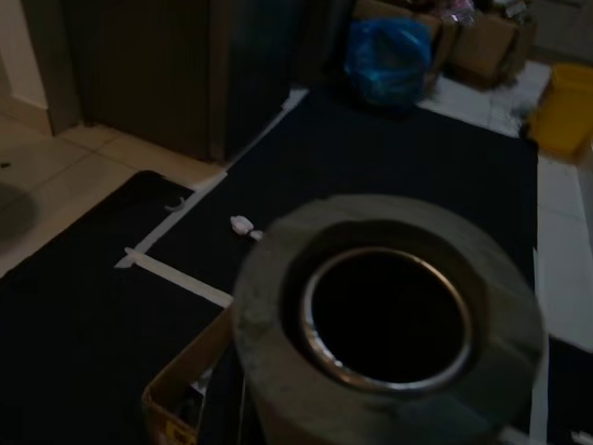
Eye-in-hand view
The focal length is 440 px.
**Taking 300 cm as the threshold, is point x=409, y=22 beyond it from the camera? True or false?**
False

**Taking 4 cm as the threshold, is point x=273, y=304 beyond it from the camera? True or false?**
True

**Taking 3 cm as the threshold, is point x=323, y=389 beyond it from the camera? True or false?**
True

**Taking 100 cm as the threshold, is point x=561, y=439 beyond it from the camera? True or false?**
False

**Taking 68 cm as the threshold, is point x=133, y=170 beyond it from the camera? True or false?**
True

**Taking 70 cm as the threshold, is point x=573, y=196 beyond it from the camera? True or false?**
True

